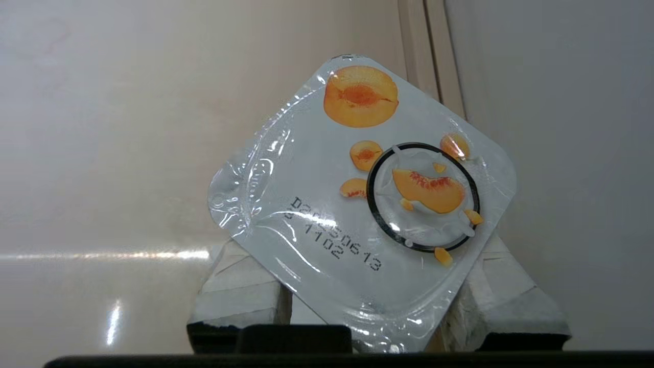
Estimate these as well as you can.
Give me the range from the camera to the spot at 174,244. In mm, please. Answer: 250 millimetres
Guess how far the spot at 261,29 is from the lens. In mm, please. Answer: 339 millimetres
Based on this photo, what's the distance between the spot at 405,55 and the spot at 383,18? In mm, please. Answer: 58 millimetres
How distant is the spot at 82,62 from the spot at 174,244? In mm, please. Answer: 225 millimetres
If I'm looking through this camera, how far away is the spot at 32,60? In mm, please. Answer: 331 millimetres
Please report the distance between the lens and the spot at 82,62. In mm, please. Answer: 329 millimetres
